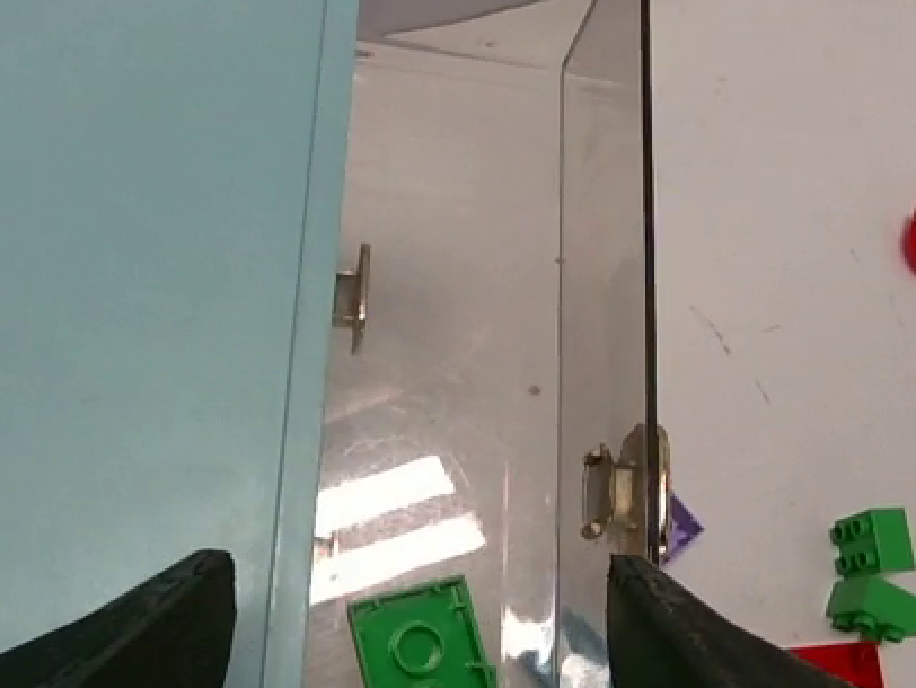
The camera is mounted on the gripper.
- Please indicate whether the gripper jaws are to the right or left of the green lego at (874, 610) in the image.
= left
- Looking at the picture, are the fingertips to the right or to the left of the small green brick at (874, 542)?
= left
